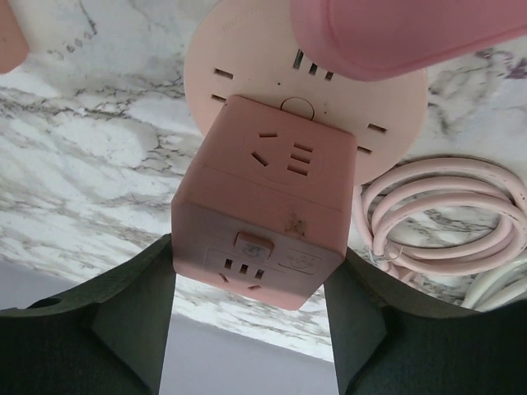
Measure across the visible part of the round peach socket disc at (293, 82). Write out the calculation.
Actual span ~ 9.7 cm
Opposite edges: (189, 48), (422, 125)
Span in the image = sqrt((422 - 189)**2 + (125 - 48)**2) = 245 px
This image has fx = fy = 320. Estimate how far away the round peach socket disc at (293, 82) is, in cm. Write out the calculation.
Distance from the camera = focal length * actual span / span in the image = 320 * 9.7 / 245 = 12.7 cm
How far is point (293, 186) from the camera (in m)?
0.111
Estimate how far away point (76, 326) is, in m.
0.064
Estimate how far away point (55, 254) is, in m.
0.435
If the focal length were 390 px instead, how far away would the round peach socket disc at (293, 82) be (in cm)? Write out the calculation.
Distance from the camera = focal length * actual span / span in the image = 390 * 9.7 / 245 = 15.4 cm
